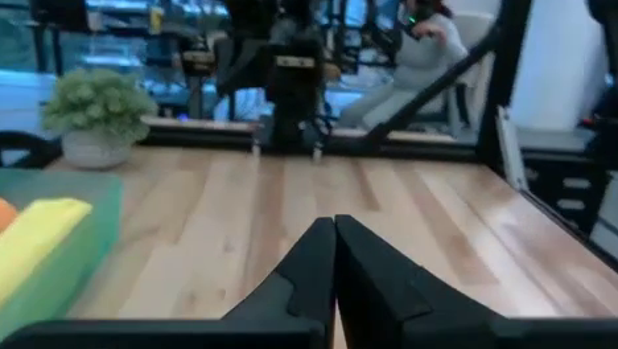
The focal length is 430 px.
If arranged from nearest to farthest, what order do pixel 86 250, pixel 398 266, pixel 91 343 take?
pixel 91 343, pixel 398 266, pixel 86 250

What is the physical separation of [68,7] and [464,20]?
8.983 feet

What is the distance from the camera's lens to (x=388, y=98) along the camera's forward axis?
80.71 inches

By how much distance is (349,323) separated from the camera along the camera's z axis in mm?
90

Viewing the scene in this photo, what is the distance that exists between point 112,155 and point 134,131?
1.80 inches

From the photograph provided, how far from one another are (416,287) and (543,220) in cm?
58.7

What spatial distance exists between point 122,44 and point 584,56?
3491 mm

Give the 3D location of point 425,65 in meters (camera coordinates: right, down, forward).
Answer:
(0.526, -0.493, 1.935)

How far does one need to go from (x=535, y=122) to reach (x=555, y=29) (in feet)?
2.277

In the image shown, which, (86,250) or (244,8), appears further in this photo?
(244,8)

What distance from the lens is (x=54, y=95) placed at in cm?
58.0

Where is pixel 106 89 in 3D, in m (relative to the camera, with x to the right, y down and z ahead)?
(-0.289, -0.121, 0.592)

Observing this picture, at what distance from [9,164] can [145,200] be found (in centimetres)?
23.8

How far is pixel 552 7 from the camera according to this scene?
314.1cm

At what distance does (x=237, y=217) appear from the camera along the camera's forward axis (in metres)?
0.501

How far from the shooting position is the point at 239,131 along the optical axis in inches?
29.86

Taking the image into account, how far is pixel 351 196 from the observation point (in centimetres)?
58.9

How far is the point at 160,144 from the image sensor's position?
728 millimetres

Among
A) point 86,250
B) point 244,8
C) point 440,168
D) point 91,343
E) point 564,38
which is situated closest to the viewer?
point 91,343

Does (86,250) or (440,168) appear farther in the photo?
(440,168)

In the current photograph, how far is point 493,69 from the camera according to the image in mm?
727

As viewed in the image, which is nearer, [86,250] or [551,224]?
[86,250]

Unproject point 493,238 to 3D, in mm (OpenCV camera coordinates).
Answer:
(217, 75, 515)
